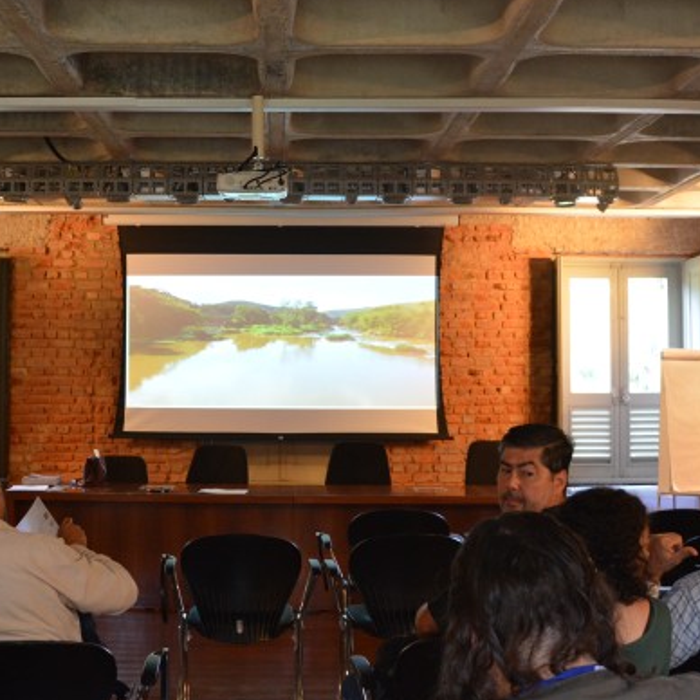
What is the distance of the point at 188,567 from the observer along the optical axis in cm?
574

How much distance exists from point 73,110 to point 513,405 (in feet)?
18.1

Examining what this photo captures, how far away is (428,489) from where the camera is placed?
8425 mm

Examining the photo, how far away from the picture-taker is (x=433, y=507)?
799 centimetres

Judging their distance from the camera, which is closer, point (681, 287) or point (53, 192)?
point (53, 192)

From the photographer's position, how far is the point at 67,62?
5.93 m

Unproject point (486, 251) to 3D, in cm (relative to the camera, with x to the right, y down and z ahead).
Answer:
(126, -91, 1107)

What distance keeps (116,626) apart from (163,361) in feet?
11.3

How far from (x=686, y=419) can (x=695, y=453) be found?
284 mm

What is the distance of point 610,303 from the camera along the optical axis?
1129 cm

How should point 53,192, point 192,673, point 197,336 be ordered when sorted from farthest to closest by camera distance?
point 197,336
point 53,192
point 192,673

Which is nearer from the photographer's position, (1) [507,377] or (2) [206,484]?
(2) [206,484]

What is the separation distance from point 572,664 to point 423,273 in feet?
30.4

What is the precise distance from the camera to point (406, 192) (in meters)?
8.43

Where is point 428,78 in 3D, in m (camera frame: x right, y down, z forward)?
(0.44, -1.51, 6.58)

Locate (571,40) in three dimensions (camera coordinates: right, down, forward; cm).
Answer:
(103, -145, 558)

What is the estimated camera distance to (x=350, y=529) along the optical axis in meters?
6.66

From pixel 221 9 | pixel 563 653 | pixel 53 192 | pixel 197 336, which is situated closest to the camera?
pixel 563 653

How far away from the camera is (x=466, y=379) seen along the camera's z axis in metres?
11.0

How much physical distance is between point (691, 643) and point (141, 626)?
5079 millimetres

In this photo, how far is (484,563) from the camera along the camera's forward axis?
5.67ft

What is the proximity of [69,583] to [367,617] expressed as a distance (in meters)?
2.61

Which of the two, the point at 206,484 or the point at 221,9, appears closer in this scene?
the point at 221,9
